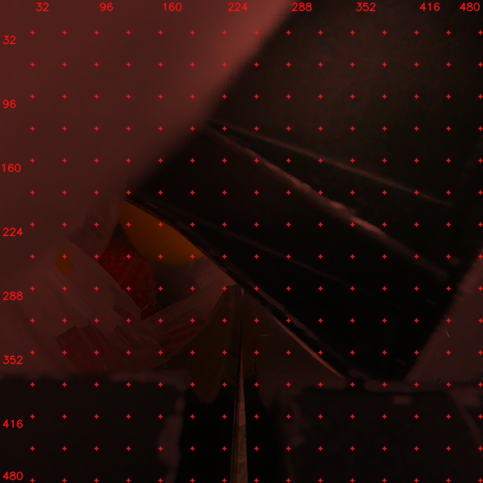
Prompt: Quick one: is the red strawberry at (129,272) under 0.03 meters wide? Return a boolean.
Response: True

